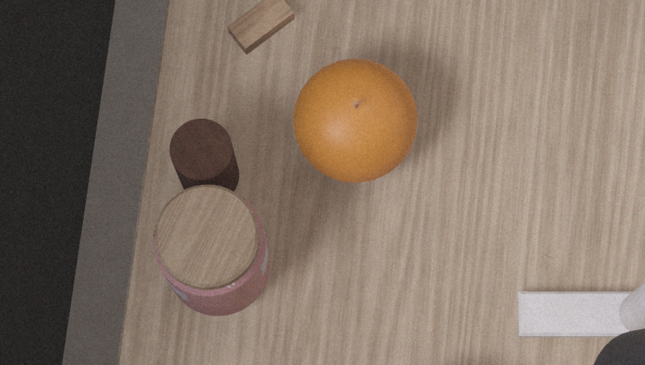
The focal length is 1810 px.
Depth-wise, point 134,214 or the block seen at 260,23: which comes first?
The block seen at 260,23 sits closer.
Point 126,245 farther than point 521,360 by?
Around 0.857 metres, I think.
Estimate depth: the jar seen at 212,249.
The depth is 1.105 metres.
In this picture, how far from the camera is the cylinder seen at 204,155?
About 1.156 metres.
